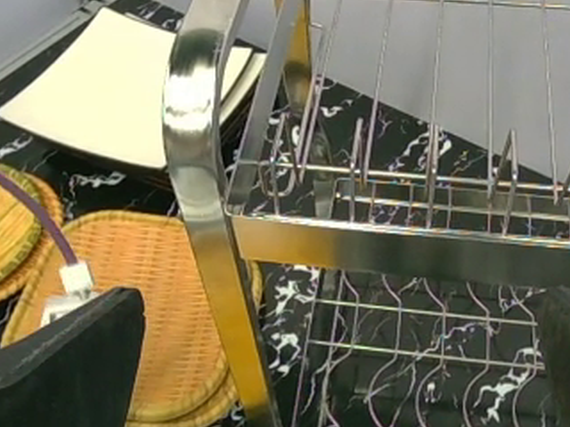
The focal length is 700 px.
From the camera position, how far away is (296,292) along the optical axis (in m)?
0.68

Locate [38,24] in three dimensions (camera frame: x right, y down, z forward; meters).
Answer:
(-0.348, -0.269, 1.019)

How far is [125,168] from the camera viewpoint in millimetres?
737

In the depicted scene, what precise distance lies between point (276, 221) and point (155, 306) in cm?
41.0

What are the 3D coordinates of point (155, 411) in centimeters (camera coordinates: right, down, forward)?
(-10.4, 16.2, 57.8)

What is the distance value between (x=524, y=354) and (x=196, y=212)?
0.44 metres

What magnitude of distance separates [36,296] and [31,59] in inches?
16.10

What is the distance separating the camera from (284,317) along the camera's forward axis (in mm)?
661

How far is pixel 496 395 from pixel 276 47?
39.5cm

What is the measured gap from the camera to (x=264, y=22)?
2.867 ft

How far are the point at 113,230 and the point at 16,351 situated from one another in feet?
1.97

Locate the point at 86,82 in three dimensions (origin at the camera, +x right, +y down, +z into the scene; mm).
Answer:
(-223, -148, 811)

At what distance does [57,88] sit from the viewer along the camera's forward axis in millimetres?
804

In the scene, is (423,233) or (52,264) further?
(52,264)

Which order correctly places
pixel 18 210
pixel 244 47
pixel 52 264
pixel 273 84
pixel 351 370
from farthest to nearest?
pixel 244 47 → pixel 18 210 → pixel 52 264 → pixel 351 370 → pixel 273 84

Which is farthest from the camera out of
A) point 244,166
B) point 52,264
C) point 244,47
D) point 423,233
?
point 244,47

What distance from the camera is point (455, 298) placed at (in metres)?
0.66

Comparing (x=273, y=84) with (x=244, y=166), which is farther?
(x=273, y=84)

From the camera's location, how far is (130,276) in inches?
26.56

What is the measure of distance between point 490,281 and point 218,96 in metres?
0.13

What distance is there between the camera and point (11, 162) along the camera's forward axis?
818mm

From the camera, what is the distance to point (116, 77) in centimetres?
81.3

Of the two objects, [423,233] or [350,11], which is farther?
[350,11]
